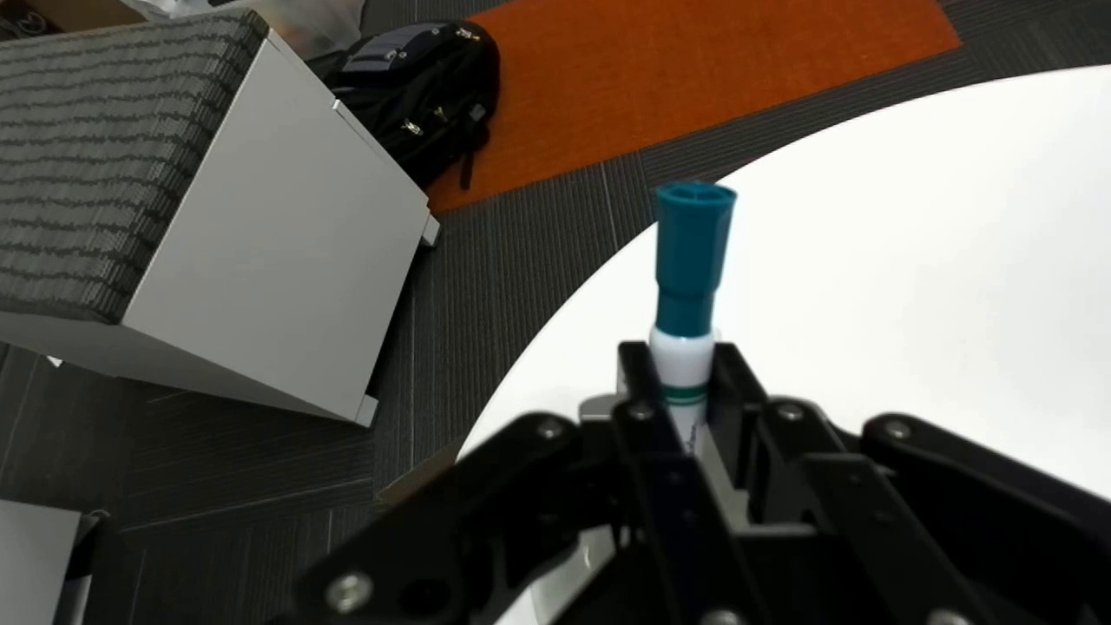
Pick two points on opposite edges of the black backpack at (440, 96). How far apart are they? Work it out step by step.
Physical size ≈ 32.9 cm
Endpoints: (382, 33), (485, 144)
Size in the image = sqrt((485 - 382)^2 + (144 - 33)^2) = 151 px
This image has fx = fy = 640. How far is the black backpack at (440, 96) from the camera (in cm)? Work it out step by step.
Distance from the camera = focal length * physical size / size in the image = 640 * 32.9 / 151 = 139.4 cm
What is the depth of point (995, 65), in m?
1.07
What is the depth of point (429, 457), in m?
1.10
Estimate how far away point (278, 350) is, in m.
0.96
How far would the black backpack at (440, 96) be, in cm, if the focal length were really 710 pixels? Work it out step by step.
Distance from the camera = focal length * physical size / size in the image = 710 * 32.9 / 151 = 154.7 cm
